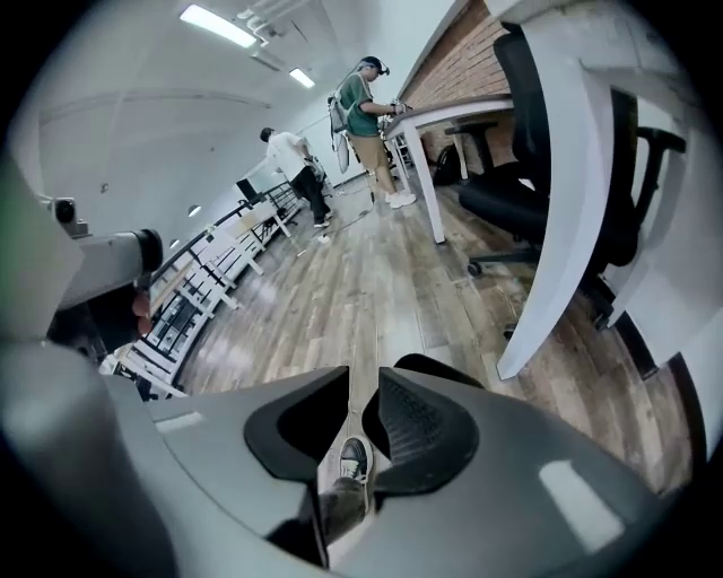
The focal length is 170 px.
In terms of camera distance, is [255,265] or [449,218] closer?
[449,218]

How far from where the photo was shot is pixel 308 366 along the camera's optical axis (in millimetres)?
778

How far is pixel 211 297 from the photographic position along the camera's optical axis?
211.7 cm

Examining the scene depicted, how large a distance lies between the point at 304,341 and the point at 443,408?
973 mm

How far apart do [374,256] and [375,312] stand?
19.97 inches

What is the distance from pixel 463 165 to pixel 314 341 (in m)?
2.255

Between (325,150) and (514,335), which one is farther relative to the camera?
(325,150)

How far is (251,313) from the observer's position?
4.823 feet

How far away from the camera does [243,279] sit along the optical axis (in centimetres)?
248.1

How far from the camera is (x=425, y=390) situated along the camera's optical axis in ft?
0.255

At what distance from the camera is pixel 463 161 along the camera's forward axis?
4.878 feet

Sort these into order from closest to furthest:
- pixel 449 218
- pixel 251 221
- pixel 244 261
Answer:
1. pixel 449 218
2. pixel 251 221
3. pixel 244 261

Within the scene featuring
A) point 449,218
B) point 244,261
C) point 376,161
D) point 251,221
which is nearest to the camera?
point 449,218

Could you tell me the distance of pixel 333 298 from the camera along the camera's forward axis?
42.54 inches

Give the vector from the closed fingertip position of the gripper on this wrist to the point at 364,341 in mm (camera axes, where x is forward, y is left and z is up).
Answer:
(652, -16, -216)

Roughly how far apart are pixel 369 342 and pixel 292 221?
3976mm

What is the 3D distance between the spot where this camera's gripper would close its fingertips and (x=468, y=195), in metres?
0.551

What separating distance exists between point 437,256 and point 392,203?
3.627 ft

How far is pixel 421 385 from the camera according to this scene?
83mm

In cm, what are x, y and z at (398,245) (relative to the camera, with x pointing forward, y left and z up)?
(119.9, -26.1, 27.6)

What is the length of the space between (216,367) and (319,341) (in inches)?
43.96

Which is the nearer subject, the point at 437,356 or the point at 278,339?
the point at 437,356

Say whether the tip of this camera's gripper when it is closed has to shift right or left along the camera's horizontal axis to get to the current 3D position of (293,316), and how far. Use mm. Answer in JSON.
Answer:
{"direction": "left", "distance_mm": 479}

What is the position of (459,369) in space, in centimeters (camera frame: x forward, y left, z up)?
(49.9, -33.2, -29.6)

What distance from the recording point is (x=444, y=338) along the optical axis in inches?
23.83

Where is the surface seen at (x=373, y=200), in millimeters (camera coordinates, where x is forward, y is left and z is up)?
(2323, -161, 1212)

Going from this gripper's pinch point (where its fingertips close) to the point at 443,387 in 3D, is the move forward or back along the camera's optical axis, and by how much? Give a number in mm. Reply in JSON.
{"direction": "back", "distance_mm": 28}
